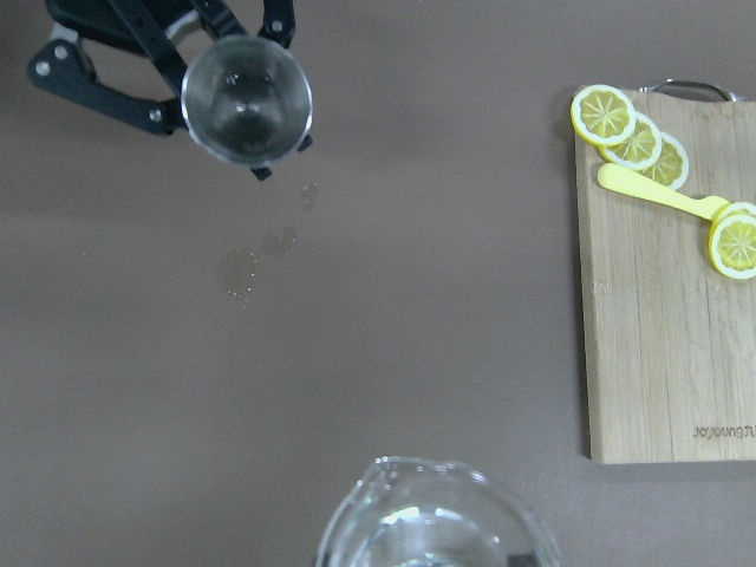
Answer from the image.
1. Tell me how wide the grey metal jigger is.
A grasp on the grey metal jigger requires a jaw opening of about 1.9 in.
